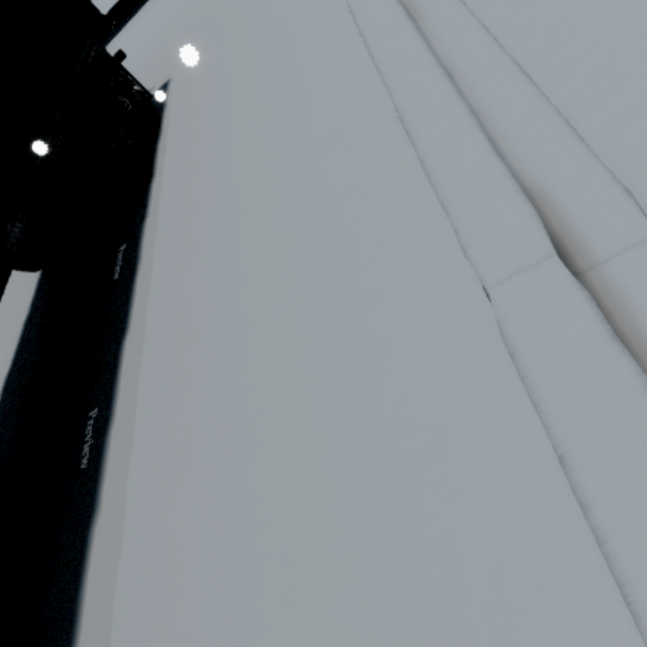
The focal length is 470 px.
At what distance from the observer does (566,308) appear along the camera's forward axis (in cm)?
179

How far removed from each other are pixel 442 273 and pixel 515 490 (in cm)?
112

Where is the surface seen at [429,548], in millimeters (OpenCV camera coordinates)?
(404, 860, 1674)

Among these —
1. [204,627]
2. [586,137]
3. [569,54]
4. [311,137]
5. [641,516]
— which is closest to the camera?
[641,516]

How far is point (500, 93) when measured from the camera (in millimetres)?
3008

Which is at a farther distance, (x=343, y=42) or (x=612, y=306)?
(x=343, y=42)

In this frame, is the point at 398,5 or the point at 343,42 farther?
the point at 343,42

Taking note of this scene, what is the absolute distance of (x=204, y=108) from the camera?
560 centimetres

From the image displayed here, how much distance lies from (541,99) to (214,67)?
456 centimetres

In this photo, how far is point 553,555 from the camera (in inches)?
56.0

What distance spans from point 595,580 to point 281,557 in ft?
4.26

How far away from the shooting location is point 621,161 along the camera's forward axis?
7.64 feet

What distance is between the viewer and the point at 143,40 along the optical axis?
12017 millimetres

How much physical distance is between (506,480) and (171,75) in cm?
957

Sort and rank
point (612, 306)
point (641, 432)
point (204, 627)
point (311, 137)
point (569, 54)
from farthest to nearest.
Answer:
point (311, 137) → point (569, 54) → point (204, 627) → point (612, 306) → point (641, 432)

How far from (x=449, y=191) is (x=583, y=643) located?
2074 millimetres

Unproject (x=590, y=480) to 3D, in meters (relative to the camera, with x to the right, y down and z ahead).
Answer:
(0.89, 0.52, 1.44)

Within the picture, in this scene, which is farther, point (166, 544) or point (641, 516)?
point (166, 544)

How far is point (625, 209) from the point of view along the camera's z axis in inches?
82.6

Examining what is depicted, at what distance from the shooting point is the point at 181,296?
3821mm

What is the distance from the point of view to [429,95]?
10.0 ft

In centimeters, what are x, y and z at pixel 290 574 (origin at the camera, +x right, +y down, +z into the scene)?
(-14, 112, 197)

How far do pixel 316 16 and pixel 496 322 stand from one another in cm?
423
